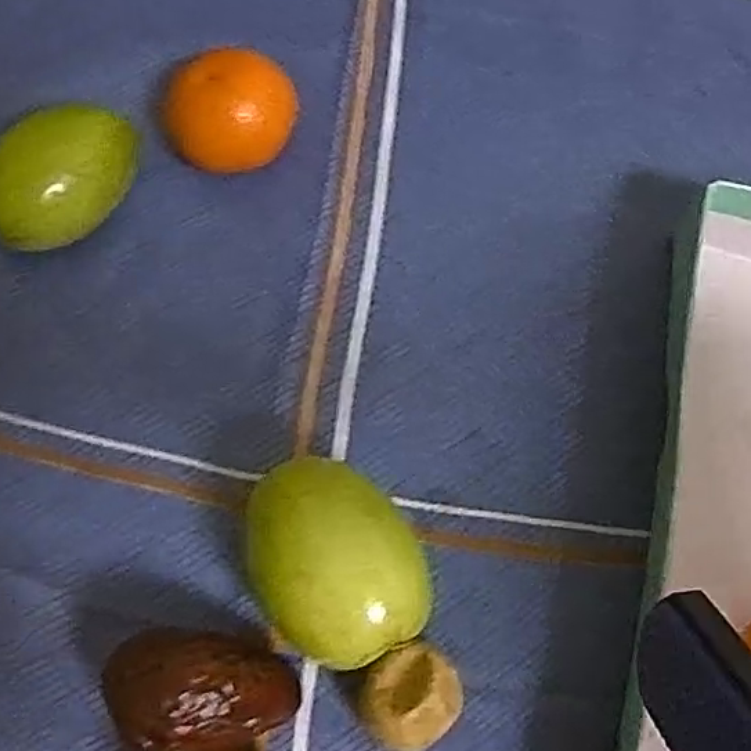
Quick check: width of the green fruit @ (336, 563)?
[A] 1.6 cm
[B] 2.4 cm
[C] 1.1 cm
[D] 3.7 cm

[D] 3.7 cm

I want to know how far the dark fruit @ (191, 694) is from the camera.
[A] 8.3 cm
[B] 17.3 cm
[C] 36.2 cm

[B] 17.3 cm

Find the distance between the small tan fruit @ (414, 694) and the camera.
[A] 18.0 cm
[B] 30.0 cm

[A] 18.0 cm

